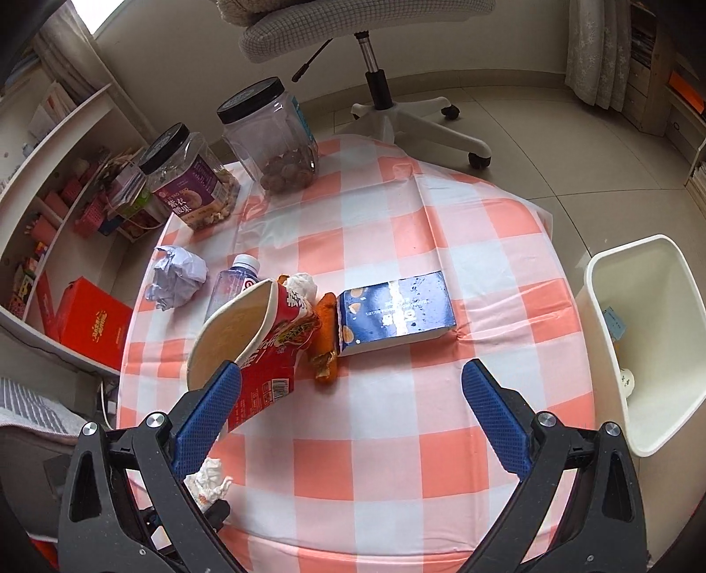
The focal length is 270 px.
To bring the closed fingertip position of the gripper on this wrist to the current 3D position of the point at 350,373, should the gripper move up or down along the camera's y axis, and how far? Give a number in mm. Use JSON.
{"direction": "down", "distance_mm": 37}

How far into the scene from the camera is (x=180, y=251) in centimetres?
30.2

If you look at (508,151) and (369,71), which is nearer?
(369,71)

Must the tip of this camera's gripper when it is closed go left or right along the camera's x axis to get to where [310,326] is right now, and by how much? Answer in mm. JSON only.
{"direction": "left", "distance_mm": 35}

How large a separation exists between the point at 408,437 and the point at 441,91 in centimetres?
124.6

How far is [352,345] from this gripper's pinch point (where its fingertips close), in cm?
8.7

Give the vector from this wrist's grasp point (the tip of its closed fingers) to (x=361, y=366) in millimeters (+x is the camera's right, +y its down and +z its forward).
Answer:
(6, 31, 98)

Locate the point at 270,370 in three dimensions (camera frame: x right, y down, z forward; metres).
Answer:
(-0.070, 0.070, 0.217)

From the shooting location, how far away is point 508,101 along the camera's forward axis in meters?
0.770

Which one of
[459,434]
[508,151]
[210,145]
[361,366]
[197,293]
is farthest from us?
[210,145]

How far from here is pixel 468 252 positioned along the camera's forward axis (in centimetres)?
24.6

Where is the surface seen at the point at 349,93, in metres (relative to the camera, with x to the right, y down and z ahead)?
(-0.017, -0.840, 0.957)

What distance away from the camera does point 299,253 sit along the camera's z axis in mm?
307

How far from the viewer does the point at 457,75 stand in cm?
85.0

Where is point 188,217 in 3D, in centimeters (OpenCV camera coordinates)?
(-26.8, -11.4, 37.5)

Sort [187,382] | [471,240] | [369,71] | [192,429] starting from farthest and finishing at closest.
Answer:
[369,71], [471,240], [187,382], [192,429]

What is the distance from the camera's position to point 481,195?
0.274m

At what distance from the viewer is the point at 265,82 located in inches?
10.48

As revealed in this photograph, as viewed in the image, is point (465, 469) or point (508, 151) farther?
point (508, 151)

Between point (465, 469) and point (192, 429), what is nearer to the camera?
point (192, 429)

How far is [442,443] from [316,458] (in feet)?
0.346

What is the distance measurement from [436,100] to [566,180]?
0.476m

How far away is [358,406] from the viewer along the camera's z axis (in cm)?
21.2

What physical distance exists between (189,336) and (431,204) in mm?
334

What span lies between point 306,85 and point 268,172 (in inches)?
35.96

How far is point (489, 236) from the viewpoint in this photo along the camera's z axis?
0.247 metres

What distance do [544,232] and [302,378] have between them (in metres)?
0.289
